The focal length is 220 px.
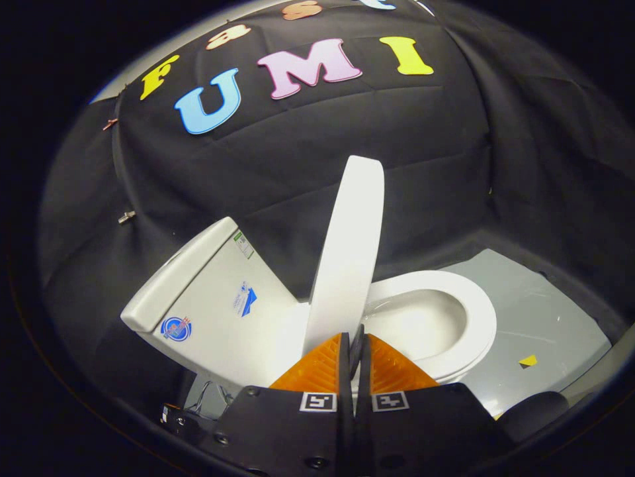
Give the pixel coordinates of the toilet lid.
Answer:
(350, 244)

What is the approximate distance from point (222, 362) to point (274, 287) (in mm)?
258

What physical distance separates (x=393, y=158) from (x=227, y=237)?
634 mm

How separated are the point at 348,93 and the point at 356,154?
0.276 metres

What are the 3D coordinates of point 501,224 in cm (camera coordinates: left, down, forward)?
(-85.4, -9.1, 75.3)

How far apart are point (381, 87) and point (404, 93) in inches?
3.53

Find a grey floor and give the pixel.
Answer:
(548, 318)

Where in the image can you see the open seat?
(456, 318)

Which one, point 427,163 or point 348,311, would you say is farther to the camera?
point 427,163

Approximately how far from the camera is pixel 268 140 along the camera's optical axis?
70.3 cm

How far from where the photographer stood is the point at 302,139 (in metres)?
0.697

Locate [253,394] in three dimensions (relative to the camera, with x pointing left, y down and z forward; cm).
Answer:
(3.1, 7.1, 6.4)

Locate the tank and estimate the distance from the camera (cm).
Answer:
(210, 299), 31.0 cm

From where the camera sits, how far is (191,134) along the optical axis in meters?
0.696

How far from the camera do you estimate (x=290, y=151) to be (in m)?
0.720

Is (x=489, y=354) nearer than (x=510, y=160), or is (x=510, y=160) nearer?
(x=489, y=354)

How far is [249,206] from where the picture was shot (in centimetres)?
83.2

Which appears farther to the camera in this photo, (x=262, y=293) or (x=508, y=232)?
(x=508, y=232)

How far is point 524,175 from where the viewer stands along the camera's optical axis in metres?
0.536

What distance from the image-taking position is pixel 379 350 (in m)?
0.106

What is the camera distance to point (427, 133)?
0.651m
